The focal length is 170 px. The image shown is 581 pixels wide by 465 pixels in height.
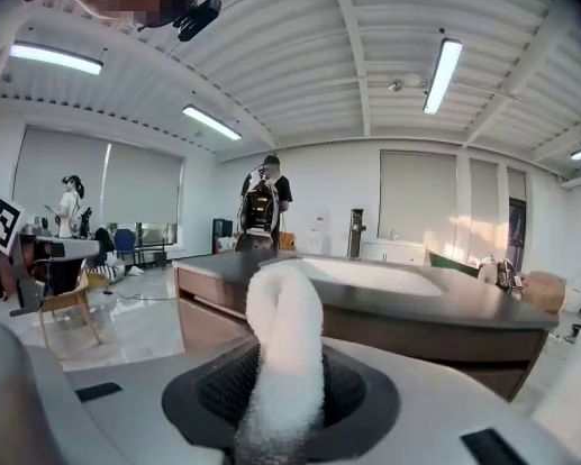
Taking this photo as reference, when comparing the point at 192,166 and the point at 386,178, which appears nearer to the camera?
the point at 386,178

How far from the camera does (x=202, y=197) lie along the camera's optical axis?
425.5 cm

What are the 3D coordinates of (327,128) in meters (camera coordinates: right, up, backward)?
(0.748, 2.104, -3.166)

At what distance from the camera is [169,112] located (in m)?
2.427

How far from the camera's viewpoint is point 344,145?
328.1 centimetres

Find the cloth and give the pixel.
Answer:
(284, 344)

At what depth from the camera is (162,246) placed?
323.9 cm

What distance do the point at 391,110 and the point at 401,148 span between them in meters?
0.832

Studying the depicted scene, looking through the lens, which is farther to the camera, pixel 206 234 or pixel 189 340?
pixel 206 234

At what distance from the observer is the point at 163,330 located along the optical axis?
1.108 metres

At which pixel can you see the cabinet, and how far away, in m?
[370, 328], 0.201 m

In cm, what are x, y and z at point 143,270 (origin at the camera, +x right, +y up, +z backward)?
(-297.9, -69.5, -270.9)

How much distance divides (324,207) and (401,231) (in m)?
1.584

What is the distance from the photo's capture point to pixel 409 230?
2860 millimetres

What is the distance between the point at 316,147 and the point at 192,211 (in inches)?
133.15

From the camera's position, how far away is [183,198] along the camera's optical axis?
3.791 meters

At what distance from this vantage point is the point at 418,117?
2.263 m

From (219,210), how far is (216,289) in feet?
15.375

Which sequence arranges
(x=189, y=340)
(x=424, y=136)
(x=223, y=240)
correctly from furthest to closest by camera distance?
(x=223, y=240), (x=424, y=136), (x=189, y=340)
